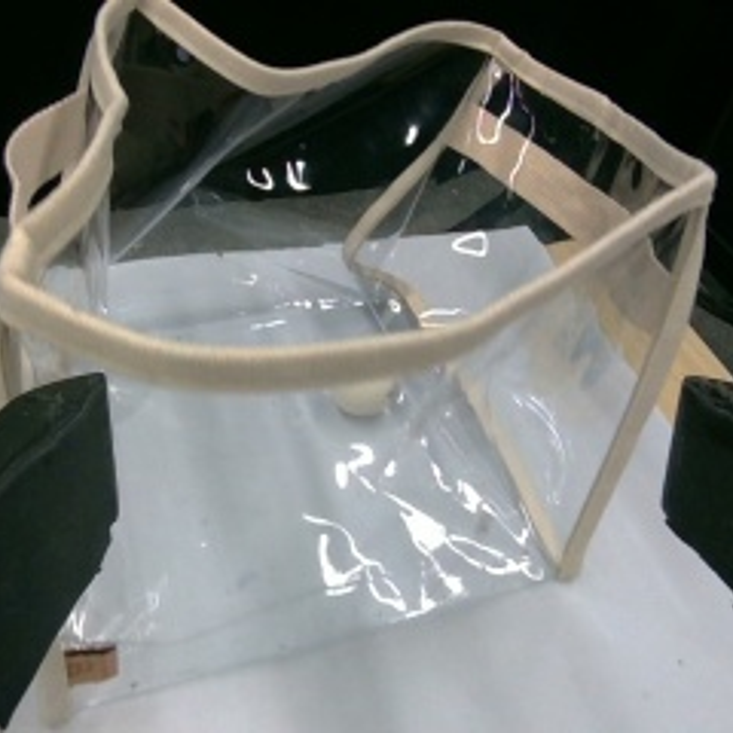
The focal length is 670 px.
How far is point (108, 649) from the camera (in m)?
0.232
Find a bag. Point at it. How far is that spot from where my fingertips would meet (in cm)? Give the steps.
Where the fingertips would meet: at (387, 404), depth ≈ 11.2 cm
Bag: at (355, 251), depth ≈ 39.8 cm
Ahead = object depth − fingertip depth = 39.8 − 11.2 = 28.6 cm
Right of the fingertips ≈ 0.4 cm
Down from the fingertips ≈ -7.4 cm
Distance = √(ahead² + right² + down²) = √(28.6² + 0.4² + (-7.4)²) = 29.5 cm
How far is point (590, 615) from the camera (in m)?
0.323
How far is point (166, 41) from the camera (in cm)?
26.5
